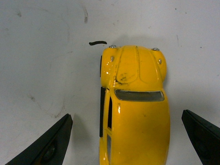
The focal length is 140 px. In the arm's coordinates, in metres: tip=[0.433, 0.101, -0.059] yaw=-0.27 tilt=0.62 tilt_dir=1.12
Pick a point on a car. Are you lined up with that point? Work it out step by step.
Car: pixel (135, 110)
Going straight down, the gripper lands at: (120, 114)
Gap right in the image ≈ 0.004 m
Gap up in the image ≈ 0.005 m
Image right, in the arm's axes = (cos(yaw), sin(yaw)) = (cos(-0.27), sin(-0.27)) = (0.964, -0.267)
Image up, in the arm's axes = (-sin(yaw), cos(yaw)) = (0.267, 0.964)
Move = gap right * image right + gap up * image up = 0.004 * (0.964, -0.267) + 0.005 * (0.267, 0.964) = (0.005, 0.004) m
Target = tip + move = (0.433, 0.101) + (0.005, 0.004) = (0.438, 0.105) m
Length of the move = sqrt(0.005^2 + 0.004^2) = 0.006 m
Lined up (within 0.02 m)? 0.006 < 0.02, so yes
